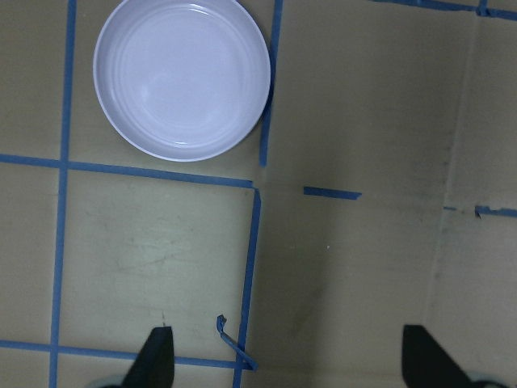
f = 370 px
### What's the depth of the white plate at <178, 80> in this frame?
44.7 cm

